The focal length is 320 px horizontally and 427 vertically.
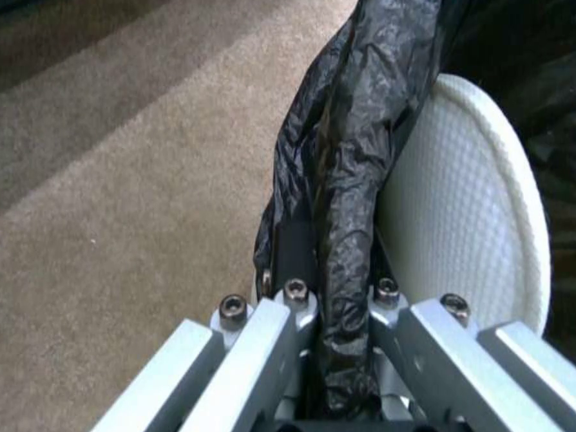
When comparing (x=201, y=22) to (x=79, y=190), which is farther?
(x=201, y=22)

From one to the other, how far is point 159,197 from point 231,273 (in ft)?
0.421

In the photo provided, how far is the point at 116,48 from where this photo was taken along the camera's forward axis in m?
0.506

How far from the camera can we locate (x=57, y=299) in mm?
358

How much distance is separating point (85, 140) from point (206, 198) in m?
0.175

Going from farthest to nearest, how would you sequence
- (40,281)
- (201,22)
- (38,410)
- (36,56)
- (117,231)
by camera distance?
(201,22), (36,56), (117,231), (40,281), (38,410)

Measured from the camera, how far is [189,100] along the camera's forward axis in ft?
1.689

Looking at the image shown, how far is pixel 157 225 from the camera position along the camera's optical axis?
423 mm

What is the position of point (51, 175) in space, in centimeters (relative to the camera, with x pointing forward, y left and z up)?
(40.5, 30.4, 3.9)

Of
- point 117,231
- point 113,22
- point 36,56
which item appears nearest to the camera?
point 117,231

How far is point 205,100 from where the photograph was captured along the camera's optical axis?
52.5 cm

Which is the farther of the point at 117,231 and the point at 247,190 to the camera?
the point at 247,190

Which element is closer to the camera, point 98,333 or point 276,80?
point 98,333

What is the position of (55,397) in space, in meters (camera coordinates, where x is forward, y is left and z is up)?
(0.326, 0.241, -0.141)

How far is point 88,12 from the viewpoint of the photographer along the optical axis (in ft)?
1.689

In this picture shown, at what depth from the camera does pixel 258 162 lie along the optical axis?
1.677ft

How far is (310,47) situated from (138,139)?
1.254 ft

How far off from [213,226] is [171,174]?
0.283ft

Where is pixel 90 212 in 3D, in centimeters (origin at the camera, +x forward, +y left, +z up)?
(40.3, 25.2, 0.3)

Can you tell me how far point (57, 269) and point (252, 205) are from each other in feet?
0.822

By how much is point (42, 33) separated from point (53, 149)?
0.163m

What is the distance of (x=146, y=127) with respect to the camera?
473 mm

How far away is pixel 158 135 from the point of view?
473 mm
